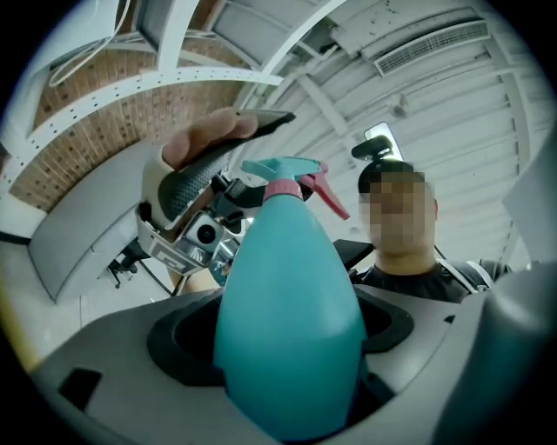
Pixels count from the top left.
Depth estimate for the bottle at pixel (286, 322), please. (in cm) About 5.3 cm from the camera.
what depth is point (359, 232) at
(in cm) It's roughly 192.9 cm from the lens.
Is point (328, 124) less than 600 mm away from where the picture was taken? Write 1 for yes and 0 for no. 0
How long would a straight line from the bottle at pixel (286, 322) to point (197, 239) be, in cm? Somewhere around 9.7 cm.
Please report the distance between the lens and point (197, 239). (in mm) I'd say 104 mm.
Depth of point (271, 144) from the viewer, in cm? Looks like 180.5 cm.
